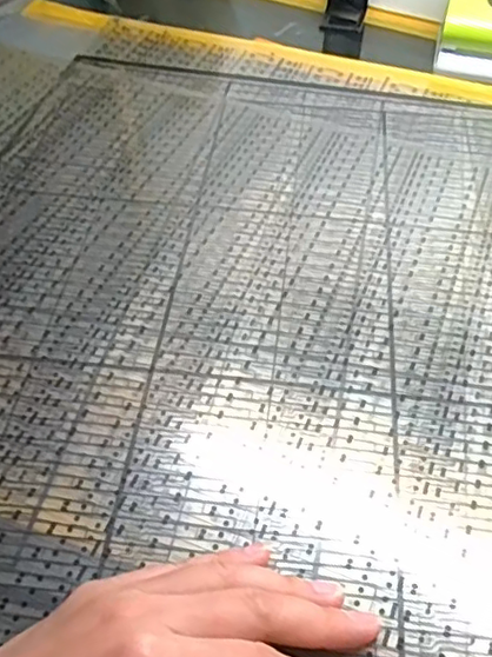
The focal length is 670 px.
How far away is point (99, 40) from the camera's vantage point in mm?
588

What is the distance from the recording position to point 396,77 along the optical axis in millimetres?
551

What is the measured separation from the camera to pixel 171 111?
1.684 ft

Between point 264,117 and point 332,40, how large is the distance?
210 millimetres

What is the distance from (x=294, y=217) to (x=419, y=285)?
93 millimetres

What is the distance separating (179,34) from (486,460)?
47.1 cm

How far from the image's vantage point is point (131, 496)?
0.292 metres

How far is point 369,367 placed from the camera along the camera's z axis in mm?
342

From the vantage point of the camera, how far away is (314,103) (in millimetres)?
524

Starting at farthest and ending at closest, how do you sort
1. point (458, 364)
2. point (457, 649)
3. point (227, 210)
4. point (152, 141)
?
point (152, 141) > point (227, 210) > point (458, 364) > point (457, 649)

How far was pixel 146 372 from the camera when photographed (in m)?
0.338

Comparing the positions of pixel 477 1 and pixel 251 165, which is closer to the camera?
pixel 251 165

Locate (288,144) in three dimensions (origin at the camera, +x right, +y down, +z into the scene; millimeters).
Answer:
(32, -133, 485)

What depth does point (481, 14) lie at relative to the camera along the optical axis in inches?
21.17

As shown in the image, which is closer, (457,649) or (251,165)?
(457,649)

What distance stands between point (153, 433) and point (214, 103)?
307 millimetres

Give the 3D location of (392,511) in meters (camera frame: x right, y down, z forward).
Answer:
(0.064, 0.080, 0.286)

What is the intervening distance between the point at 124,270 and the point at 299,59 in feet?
0.954

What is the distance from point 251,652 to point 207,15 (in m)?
0.709

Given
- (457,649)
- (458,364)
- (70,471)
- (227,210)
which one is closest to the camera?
(457,649)

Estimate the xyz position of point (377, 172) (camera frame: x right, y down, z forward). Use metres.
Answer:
(0.091, -0.108, 0.462)

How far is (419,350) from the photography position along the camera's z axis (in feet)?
1.150

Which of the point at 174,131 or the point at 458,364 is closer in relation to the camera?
the point at 458,364
